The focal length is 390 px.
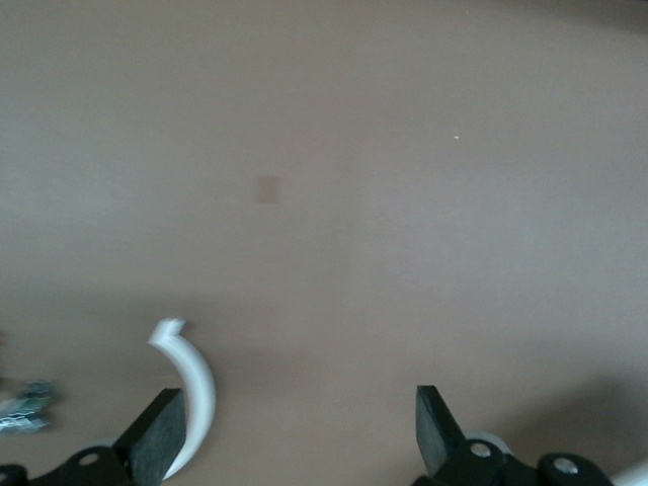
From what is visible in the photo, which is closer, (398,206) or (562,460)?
(562,460)

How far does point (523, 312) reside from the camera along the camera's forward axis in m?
0.430

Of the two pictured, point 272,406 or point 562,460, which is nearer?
point 562,460

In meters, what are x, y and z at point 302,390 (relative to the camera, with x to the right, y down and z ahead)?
(-0.027, 0.152, 0.416)

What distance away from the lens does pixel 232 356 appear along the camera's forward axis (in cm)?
41.4

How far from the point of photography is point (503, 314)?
429 millimetres

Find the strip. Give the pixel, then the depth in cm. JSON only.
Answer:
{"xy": [193, 391], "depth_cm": 40.5}

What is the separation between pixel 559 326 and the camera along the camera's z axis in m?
0.432

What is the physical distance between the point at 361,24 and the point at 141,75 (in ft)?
0.807

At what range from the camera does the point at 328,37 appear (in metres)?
0.428

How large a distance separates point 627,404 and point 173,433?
0.497m

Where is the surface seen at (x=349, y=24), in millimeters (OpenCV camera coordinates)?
(25, -246, 430)

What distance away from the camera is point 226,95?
0.421 m

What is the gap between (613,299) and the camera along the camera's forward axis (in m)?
0.435

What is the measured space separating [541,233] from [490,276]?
0.249ft

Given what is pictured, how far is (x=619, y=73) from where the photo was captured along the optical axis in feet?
1.454

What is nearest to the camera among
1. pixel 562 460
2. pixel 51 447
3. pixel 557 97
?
pixel 562 460

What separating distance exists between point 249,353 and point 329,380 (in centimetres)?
9.0
